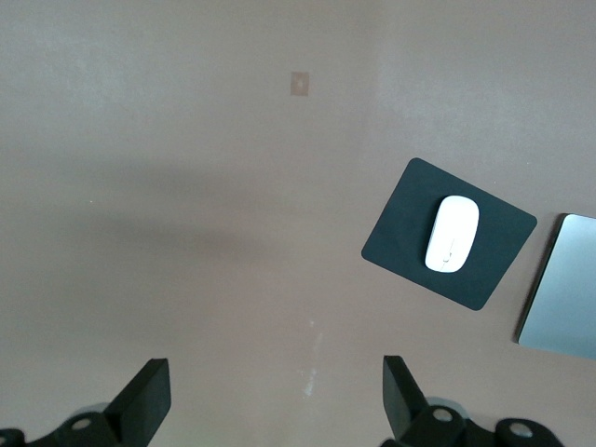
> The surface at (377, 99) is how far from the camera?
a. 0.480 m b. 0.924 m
a
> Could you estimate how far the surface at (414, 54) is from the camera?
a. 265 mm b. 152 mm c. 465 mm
c
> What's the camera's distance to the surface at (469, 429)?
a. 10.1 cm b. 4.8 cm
a
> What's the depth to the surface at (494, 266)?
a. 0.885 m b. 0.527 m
b
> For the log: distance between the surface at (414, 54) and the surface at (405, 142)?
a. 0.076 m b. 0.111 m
b
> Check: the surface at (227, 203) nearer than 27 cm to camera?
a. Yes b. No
b
